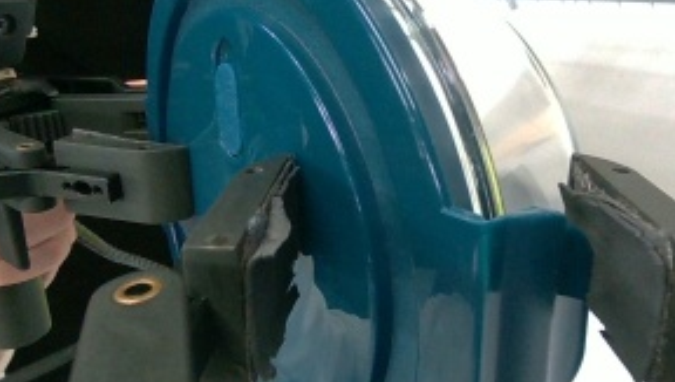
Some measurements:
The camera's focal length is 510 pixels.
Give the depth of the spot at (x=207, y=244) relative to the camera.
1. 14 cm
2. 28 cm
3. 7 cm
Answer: 3
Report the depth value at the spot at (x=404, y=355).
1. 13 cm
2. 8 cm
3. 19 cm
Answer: 2
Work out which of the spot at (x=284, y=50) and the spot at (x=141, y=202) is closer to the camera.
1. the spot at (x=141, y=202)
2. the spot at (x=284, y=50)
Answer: 2
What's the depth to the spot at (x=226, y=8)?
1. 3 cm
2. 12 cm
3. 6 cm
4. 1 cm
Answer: 2
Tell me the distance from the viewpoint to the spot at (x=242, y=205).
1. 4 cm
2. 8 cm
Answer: 2
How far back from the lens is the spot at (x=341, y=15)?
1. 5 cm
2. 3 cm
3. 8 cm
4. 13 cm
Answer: 3
